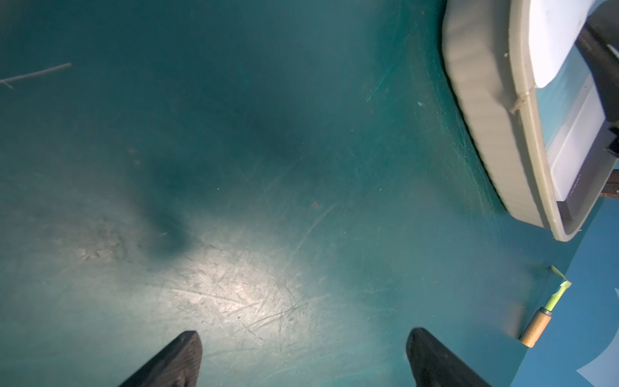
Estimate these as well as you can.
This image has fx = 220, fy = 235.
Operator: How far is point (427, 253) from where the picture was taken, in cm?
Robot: 23.9
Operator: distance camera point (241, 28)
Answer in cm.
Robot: 11.0
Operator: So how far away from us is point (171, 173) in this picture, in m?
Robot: 0.110
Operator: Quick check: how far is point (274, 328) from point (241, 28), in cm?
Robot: 18.1
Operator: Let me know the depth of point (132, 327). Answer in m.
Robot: 0.117
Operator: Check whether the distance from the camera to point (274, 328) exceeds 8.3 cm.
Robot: yes
